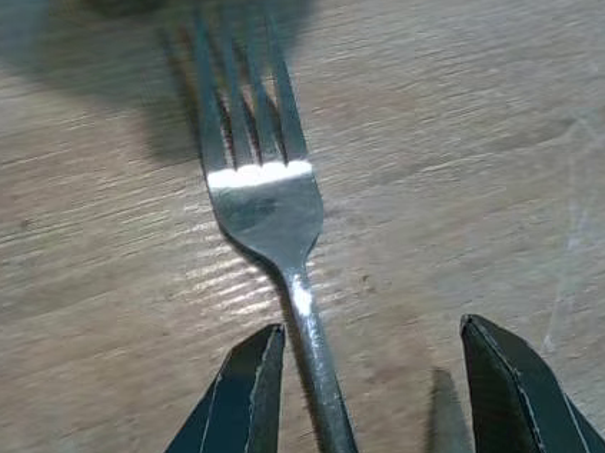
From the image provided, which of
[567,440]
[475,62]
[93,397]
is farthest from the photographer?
[475,62]

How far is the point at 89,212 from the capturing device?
4.74 inches

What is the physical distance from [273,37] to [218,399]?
0.317 feet

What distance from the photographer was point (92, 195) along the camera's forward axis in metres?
0.122

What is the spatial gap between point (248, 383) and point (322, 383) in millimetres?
31

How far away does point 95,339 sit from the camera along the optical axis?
4.33 inches

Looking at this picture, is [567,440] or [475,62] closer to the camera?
[567,440]

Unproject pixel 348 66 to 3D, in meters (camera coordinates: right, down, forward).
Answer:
(0.012, -0.040, 0.147)

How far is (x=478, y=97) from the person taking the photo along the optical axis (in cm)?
15.2

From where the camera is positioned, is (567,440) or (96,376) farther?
(96,376)

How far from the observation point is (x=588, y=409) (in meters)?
0.118

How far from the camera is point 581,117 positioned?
0.156 metres

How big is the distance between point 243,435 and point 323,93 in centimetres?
9.1

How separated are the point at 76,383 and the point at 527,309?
9.4cm

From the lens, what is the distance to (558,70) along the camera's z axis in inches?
6.36

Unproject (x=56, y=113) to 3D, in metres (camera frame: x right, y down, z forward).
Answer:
(-0.053, -0.024, 0.129)

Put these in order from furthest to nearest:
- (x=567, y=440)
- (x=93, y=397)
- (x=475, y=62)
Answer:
1. (x=475, y=62)
2. (x=93, y=397)
3. (x=567, y=440)

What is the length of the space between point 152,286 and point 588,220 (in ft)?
0.342

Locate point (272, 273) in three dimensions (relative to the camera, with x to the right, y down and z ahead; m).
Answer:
(-0.006, 0.010, 0.121)

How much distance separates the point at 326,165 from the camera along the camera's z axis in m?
0.133

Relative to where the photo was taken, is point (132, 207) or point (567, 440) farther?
point (132, 207)

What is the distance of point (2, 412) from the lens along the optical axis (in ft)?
0.335
